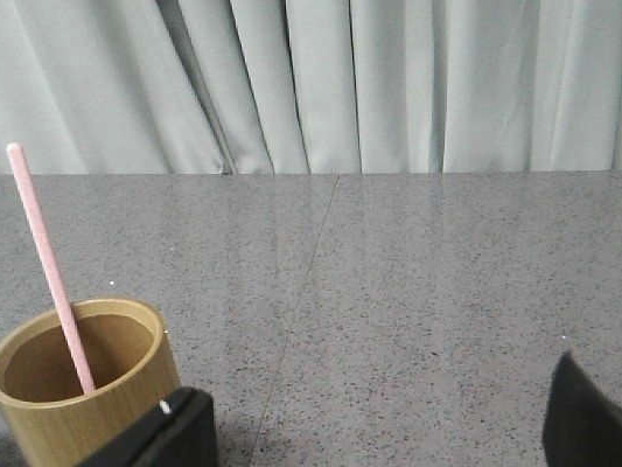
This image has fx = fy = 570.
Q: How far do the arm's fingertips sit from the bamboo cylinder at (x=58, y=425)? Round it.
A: About 20 cm from the bamboo cylinder at (x=58, y=425).
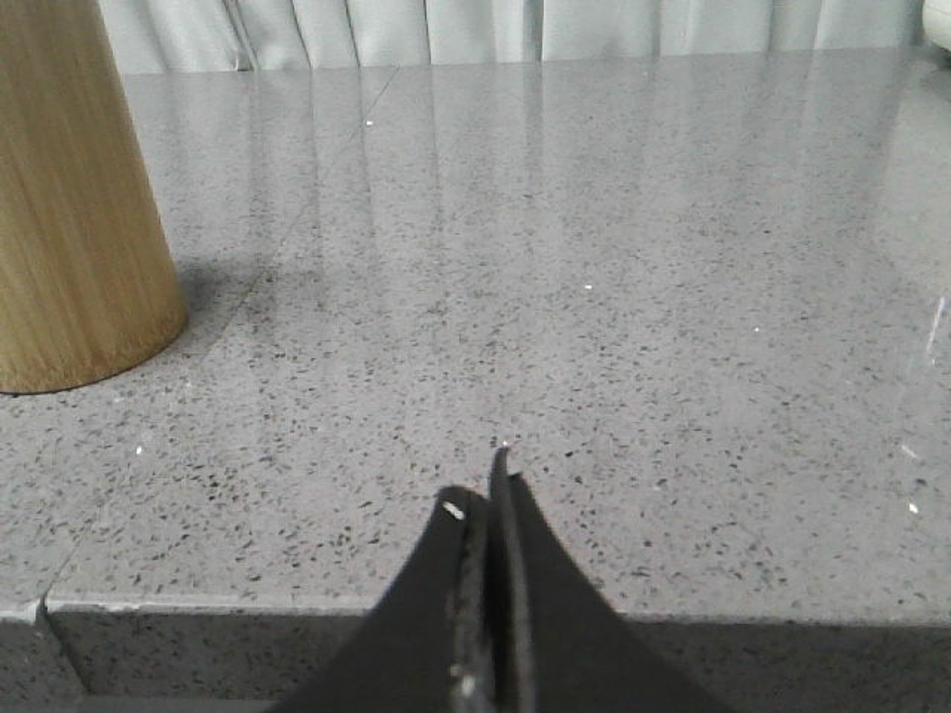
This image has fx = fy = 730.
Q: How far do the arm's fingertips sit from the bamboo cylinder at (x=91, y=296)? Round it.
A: About 20 cm from the bamboo cylinder at (x=91, y=296).
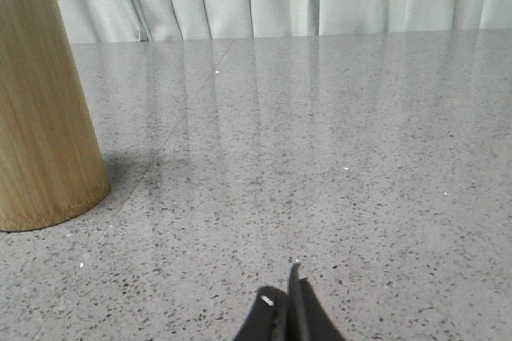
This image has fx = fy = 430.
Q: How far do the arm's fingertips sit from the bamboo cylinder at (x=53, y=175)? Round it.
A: About 20 cm from the bamboo cylinder at (x=53, y=175).
